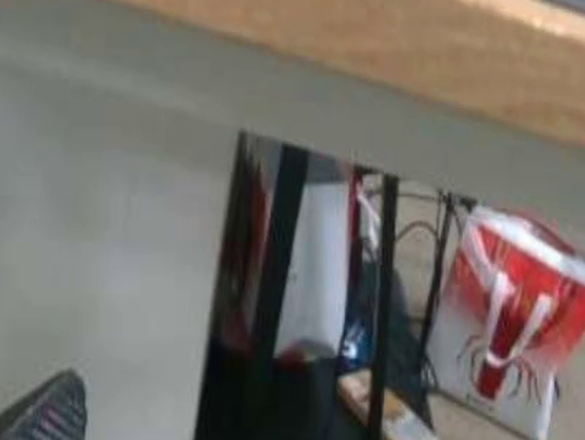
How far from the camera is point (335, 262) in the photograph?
1.152m

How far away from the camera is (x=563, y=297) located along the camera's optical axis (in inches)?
51.97

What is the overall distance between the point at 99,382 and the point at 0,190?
0.225m

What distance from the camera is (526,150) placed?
186mm

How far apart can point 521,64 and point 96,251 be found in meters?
0.775

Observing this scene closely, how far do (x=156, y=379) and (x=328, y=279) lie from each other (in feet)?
1.086

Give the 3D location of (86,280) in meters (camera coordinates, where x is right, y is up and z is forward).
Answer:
(-0.257, -0.060, 0.897)

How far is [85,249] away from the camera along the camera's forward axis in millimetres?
885

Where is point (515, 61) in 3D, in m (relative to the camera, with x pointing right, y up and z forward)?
(0.053, 0.028, 0.170)

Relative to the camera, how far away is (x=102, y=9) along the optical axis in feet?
0.614

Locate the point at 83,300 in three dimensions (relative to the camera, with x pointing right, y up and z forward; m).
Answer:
(-0.264, -0.080, 0.905)

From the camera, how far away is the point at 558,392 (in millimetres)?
1589

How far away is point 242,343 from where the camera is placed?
4.036 feet

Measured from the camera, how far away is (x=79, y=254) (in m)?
0.886

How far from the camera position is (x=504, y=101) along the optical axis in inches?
6.80
